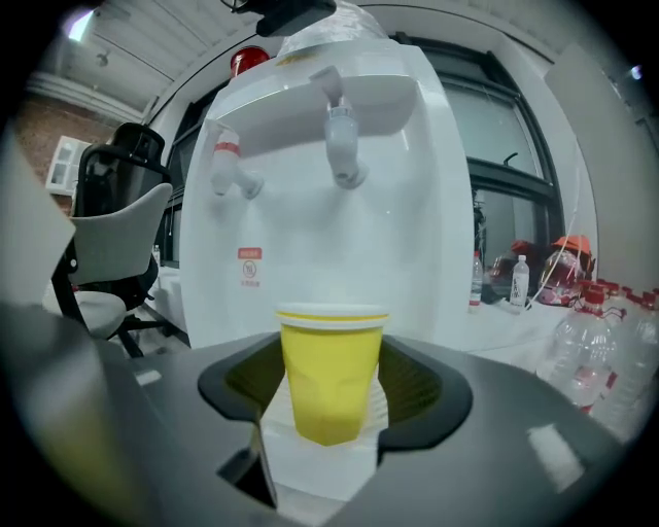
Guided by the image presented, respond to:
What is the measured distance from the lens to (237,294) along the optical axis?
0.523ft

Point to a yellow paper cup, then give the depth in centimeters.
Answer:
[326, 371], 7.9 centimeters

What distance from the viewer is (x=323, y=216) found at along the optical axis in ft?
0.448

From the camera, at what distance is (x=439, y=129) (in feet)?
0.289

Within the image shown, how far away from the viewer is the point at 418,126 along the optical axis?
100 millimetres

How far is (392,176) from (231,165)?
0.470ft

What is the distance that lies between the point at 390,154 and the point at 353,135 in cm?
5.5

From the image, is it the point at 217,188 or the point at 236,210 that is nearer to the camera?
the point at 217,188

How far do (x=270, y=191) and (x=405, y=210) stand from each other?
0.132 meters

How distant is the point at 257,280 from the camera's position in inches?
6.01

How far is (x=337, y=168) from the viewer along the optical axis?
0.096 m

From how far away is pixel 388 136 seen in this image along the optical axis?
4.75 inches

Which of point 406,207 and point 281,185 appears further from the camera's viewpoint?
point 281,185

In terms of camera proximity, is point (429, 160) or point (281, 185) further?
point (281, 185)

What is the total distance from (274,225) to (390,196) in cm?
11.2

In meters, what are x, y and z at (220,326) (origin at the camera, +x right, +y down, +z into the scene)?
(-0.140, 0.087, 0.162)

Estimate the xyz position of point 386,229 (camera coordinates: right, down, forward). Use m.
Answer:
(0.045, -0.024, 0.125)

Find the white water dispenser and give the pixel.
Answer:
(340,216)

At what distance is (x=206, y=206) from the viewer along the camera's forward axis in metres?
0.152
